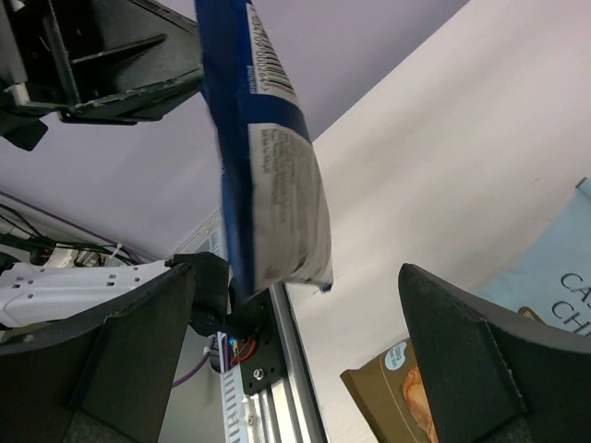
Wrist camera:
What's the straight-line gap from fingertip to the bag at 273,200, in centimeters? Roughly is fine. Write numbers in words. four centimetres
